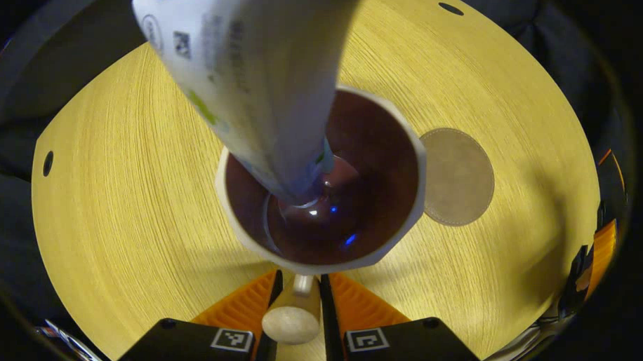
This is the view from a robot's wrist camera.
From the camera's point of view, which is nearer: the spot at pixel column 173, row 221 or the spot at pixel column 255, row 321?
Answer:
the spot at pixel column 255, row 321
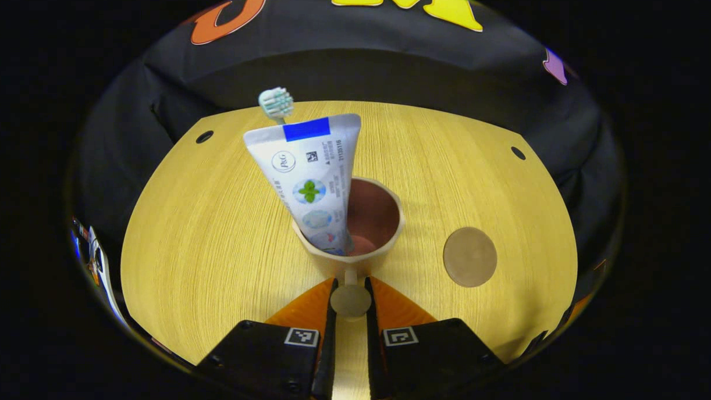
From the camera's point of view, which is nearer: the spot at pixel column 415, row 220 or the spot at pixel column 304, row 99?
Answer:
the spot at pixel column 415, row 220
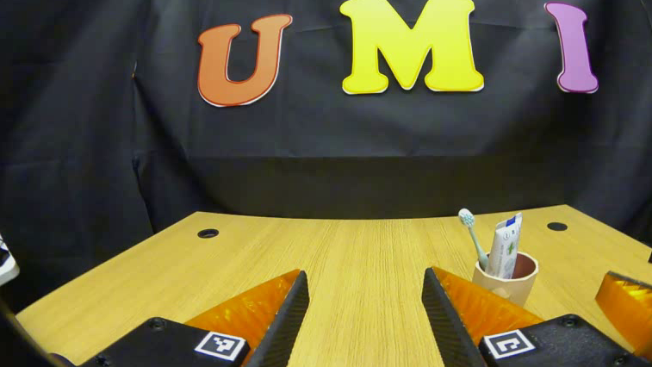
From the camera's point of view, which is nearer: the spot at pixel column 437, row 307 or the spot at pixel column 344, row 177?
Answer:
the spot at pixel column 437, row 307
